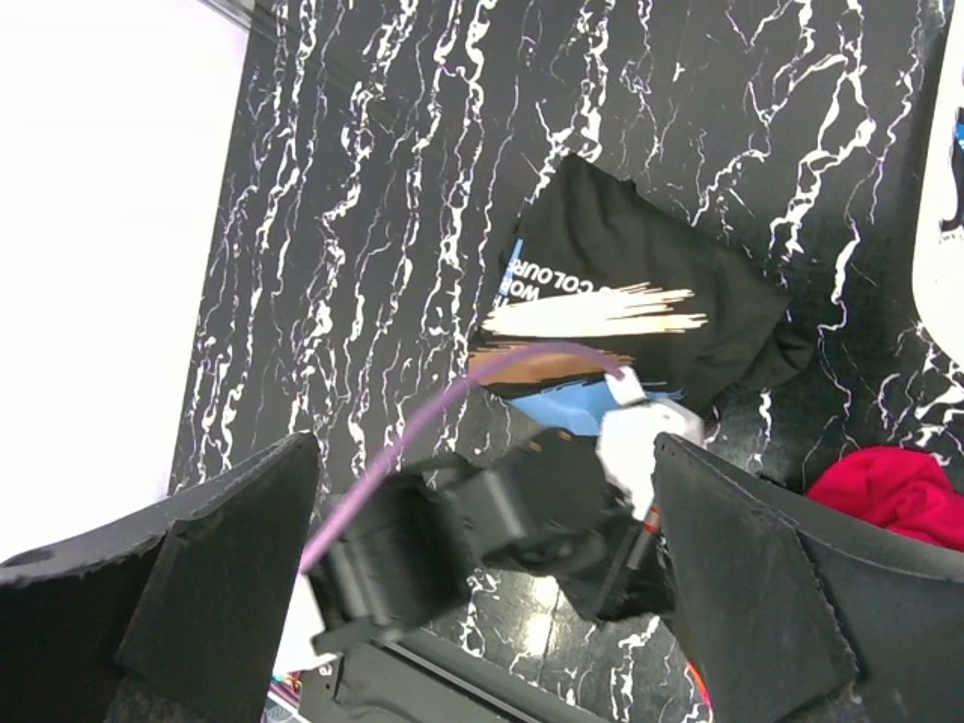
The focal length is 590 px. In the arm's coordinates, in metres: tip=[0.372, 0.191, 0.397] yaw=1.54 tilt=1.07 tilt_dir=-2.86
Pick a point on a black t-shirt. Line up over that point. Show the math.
Black t-shirt: at (607, 274)
Where the gripper would land: (715, 438)
Error right in the picture ≈ -0.070 m
Error up in the picture ≈ 0.135 m
Picture right, in the arm's axes = (cos(yaw), sin(yaw)) = (cos(1.54), sin(1.54)) = (0.031, 1.000)
Picture up, in the arm's axes = (-sin(yaw), cos(yaw)) = (-1.000, 0.031)
Move = error right · picture right + error up · picture up = -0.070 · (0.031, 1.000) + 0.135 · (-1.000, 0.031) = (-0.137, -0.066) m
New position = tip + move = (0.372, 0.191) + (-0.137, -0.066) = (0.235, 0.125) m
Distance to move = √((-0.137)² + (-0.066)²) = 0.152 m
Already lined up (within 0.02 m)? 0.152 ≥ 0.02, so no
